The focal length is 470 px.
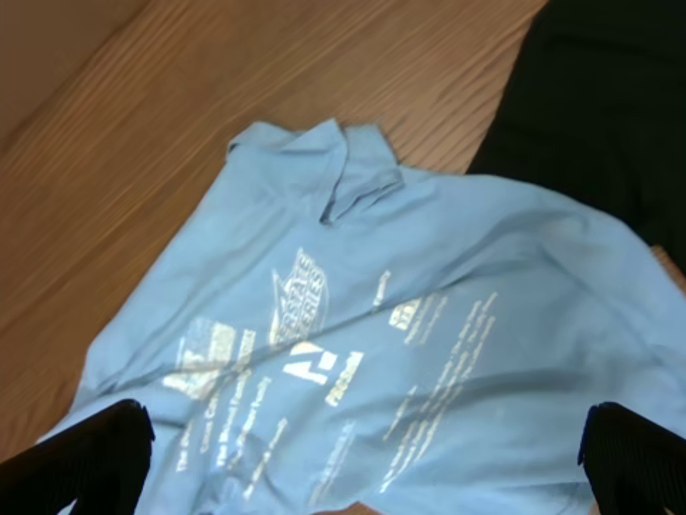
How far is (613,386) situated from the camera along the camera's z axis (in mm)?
370

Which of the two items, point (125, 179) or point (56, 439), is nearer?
point (56, 439)

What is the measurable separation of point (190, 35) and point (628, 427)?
498 millimetres

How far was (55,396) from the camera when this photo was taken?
0.52 metres

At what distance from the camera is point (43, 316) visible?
0.52 meters

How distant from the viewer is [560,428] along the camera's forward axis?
15.05 inches

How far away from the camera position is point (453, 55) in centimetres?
39.7

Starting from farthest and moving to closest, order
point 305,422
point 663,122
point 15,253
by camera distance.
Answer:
point 15,253 > point 305,422 > point 663,122

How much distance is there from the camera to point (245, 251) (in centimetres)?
44.8

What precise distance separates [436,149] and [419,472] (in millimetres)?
289

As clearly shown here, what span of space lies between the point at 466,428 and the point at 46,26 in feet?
1.72

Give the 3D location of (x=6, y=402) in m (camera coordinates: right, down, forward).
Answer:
(-0.375, 0.162, 0.534)

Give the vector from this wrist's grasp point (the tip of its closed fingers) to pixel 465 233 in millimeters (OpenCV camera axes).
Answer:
(102, -55, 304)

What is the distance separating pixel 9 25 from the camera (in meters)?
0.41

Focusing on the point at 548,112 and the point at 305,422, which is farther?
the point at 305,422

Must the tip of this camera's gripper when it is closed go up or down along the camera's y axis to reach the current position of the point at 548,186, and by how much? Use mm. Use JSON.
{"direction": "up", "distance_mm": 94}

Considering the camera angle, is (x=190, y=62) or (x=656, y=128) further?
(x=190, y=62)

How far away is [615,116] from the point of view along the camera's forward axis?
1.195ft

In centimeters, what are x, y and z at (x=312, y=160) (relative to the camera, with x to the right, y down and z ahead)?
(-2.6, -8.4, 40.7)

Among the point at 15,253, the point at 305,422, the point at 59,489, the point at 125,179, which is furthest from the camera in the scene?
the point at 15,253

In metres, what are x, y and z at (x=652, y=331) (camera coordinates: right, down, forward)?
(0.250, 0.059, 0.359)

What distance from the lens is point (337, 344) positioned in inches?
16.90

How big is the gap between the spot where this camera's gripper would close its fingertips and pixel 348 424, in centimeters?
35.6

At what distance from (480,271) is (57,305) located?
443mm

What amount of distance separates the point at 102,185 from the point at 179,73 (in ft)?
0.46

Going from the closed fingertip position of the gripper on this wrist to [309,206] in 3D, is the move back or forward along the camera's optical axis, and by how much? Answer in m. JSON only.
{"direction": "forward", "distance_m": 0.319}
